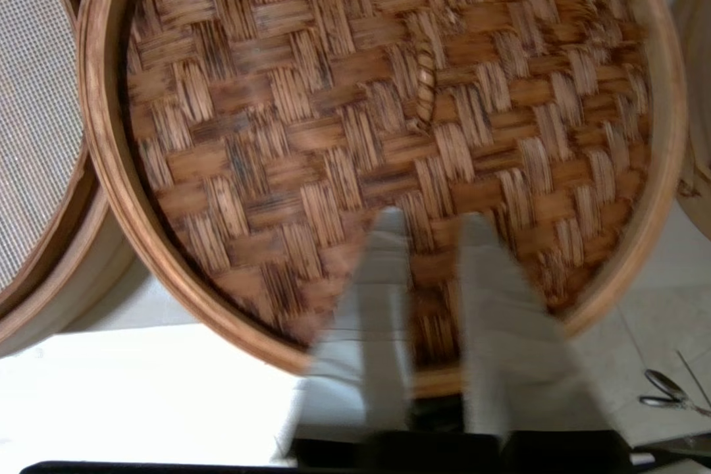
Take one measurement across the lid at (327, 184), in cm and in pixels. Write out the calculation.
Actual size ≈ 24.1 cm
Endpoints: (142, 184), (645, 184)
Size in the image = 645 - 142 = 503 px
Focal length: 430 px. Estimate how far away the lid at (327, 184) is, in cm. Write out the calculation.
Depth = focal length · actual size / size in the image = 430 · 24.1 / 503 = 20.6 cm
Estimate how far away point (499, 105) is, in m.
0.20
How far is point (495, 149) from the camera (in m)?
0.20
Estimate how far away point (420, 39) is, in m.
0.19
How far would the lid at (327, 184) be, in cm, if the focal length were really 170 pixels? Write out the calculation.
Depth = focal length · actual size / size in the image = 170 · 24.1 / 503 = 8.1 cm
